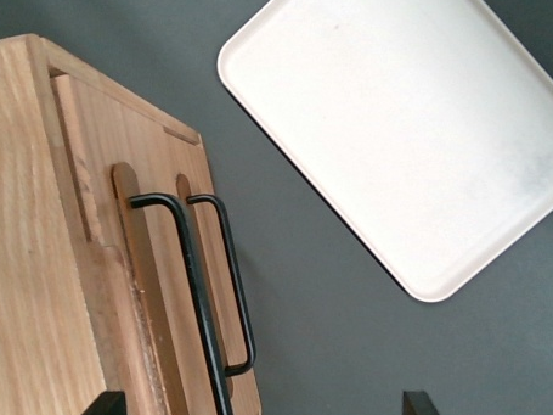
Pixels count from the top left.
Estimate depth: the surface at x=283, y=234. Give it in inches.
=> 21.5 inches.
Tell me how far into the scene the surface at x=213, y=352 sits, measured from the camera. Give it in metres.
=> 0.274 metres.
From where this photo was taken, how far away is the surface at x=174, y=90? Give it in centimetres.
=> 55.6 centimetres.
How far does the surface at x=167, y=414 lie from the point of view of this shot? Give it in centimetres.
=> 26.5 centimetres.
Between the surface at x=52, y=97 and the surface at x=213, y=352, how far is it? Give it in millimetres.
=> 162 millimetres.
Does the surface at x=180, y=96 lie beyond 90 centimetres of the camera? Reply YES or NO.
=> NO.
